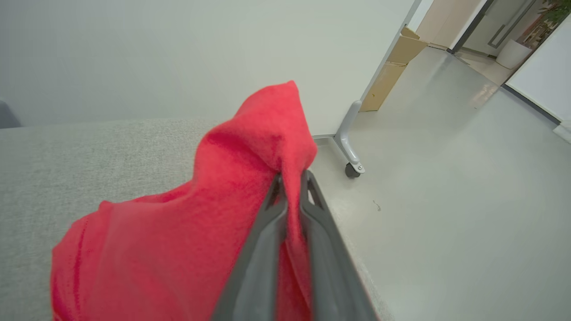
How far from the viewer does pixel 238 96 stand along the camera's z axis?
0.618 m

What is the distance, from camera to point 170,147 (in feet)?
0.911

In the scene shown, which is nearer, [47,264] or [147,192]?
[47,264]

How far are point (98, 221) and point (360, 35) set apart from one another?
0.703 metres

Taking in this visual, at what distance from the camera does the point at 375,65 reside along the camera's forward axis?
0.719 meters

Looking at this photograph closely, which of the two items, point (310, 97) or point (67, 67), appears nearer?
point (67, 67)

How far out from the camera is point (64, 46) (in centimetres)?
39.1

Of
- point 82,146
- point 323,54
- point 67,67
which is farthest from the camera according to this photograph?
point 323,54

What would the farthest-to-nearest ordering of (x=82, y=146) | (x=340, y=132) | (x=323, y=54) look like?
(x=340, y=132), (x=323, y=54), (x=82, y=146)

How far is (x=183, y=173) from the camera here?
255 millimetres

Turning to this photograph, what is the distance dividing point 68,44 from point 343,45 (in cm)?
62.9

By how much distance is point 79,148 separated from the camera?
0.790ft

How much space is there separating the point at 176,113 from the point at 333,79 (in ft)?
1.569

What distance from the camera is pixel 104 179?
8.76 inches

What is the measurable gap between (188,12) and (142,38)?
0.109 m

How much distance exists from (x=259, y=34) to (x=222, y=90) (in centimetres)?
17.0

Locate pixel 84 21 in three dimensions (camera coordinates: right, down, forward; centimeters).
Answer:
(-36.4, -25.1, 37.7)

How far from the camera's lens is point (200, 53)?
1.635 ft

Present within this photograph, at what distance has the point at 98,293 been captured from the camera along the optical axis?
126 millimetres

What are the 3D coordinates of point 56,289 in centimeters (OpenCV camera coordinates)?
(-14.9, 8.4, 13.3)

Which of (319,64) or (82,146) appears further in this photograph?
(319,64)

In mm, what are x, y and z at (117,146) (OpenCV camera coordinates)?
(-200, -16, 257)

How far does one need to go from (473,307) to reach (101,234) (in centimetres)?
82.0
